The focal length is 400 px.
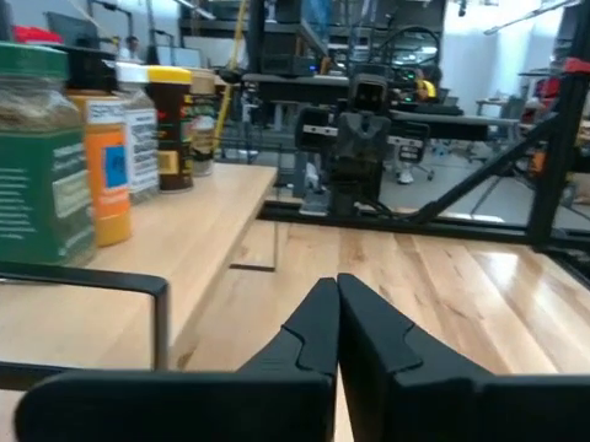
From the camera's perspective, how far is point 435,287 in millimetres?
544

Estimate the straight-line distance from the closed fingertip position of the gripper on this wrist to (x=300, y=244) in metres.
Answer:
0.56

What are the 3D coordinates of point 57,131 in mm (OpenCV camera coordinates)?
(-107, -40, 180)

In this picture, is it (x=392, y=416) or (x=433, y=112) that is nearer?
(x=392, y=416)

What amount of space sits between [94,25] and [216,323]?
5.42 m

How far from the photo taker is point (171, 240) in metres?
0.26

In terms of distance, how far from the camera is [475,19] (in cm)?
481.7

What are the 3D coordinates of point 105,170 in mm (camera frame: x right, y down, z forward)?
(-107, -29, 226)

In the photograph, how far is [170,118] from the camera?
1.122 feet

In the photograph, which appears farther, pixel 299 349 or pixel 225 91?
pixel 225 91

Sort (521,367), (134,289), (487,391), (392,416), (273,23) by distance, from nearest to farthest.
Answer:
(487,391)
(392,416)
(134,289)
(521,367)
(273,23)

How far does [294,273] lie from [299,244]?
0.11 meters

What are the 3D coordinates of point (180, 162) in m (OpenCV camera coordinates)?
(-0.103, -0.052, 0.361)

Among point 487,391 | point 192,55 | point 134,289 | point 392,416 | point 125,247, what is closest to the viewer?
point 487,391

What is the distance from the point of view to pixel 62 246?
7.54 inches

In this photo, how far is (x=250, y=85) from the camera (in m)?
1.17

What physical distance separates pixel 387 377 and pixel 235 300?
1.428 ft

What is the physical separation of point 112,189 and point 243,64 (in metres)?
1.06

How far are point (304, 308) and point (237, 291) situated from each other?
1.414 ft

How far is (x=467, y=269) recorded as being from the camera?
61.1 centimetres

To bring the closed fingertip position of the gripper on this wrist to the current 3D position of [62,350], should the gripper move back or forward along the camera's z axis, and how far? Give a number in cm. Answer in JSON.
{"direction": "forward", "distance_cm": 4.3}

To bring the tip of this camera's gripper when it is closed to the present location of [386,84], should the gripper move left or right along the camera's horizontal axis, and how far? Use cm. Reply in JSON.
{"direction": "right", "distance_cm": 11.8}

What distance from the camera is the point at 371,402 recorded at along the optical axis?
0.07m

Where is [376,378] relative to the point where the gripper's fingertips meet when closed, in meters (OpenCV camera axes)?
(0.001, 0.006, -0.043)

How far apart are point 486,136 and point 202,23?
4.68 metres

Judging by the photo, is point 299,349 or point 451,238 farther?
point 451,238

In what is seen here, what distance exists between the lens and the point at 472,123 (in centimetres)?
118.3
